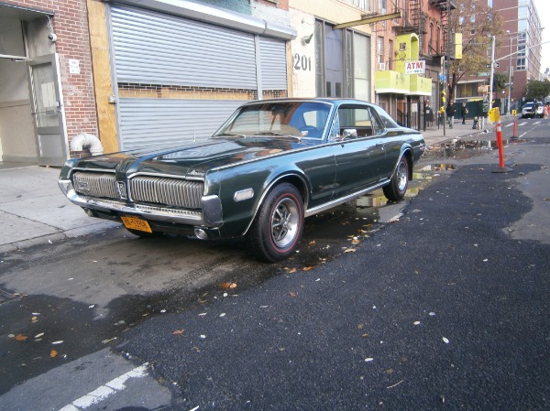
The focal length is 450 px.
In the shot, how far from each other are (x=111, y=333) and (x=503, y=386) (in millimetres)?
2513

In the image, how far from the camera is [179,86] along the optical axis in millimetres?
11773

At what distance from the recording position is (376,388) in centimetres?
246

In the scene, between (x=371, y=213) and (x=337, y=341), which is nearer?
(x=337, y=341)

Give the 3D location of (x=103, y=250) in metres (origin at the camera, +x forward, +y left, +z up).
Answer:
(5.27, 2.00, -0.52)

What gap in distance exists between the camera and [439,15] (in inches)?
1378

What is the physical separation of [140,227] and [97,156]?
42.4 inches

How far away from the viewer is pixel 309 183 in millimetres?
4895

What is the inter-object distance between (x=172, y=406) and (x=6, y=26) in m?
10.3

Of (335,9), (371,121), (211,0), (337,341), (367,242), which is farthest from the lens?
(335,9)

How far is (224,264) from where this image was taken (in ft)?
15.3

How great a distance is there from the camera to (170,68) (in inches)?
450

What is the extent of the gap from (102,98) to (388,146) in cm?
637

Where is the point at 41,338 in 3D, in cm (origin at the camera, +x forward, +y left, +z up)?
(318, 164, -93)

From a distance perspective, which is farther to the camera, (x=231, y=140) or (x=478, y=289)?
(x=231, y=140)

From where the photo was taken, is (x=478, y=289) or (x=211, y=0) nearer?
(x=478, y=289)

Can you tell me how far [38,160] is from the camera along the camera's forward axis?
1029cm

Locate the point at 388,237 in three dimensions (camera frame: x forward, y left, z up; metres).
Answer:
(5.39, -1.35, -0.38)

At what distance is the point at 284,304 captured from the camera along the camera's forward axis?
359 cm

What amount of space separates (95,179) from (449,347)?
3573mm

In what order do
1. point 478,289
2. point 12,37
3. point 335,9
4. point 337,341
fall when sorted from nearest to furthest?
point 337,341, point 478,289, point 12,37, point 335,9

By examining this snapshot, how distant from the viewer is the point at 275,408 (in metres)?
2.32

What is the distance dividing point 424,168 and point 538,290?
863 cm
